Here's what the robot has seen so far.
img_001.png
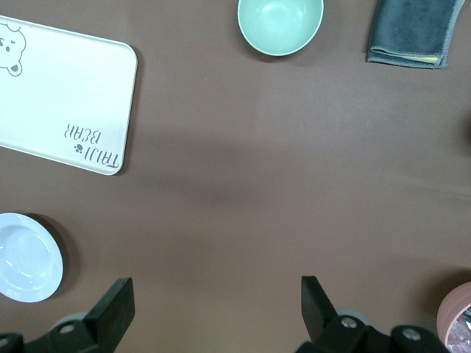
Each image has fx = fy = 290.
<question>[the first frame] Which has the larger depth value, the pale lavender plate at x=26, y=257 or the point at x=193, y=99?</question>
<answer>pale lavender plate at x=26, y=257</answer>
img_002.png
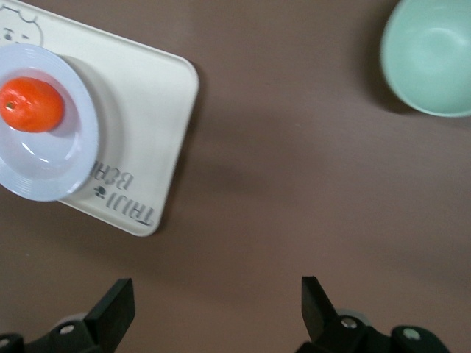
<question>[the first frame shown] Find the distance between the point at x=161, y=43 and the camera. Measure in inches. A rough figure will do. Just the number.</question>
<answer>21</answer>
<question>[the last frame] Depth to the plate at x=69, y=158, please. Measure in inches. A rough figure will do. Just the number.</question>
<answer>17</answer>
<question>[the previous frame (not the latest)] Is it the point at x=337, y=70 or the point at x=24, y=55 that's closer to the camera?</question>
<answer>point at x=337, y=70</answer>
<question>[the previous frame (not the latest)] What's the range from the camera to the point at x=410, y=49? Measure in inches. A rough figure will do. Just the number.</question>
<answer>18</answer>
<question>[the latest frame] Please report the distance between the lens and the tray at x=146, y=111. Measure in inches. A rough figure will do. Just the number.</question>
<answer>16</answer>
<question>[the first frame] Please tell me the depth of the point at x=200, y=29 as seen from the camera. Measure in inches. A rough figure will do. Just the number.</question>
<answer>21</answer>
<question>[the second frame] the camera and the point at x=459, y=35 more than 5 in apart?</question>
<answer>Yep.</answer>
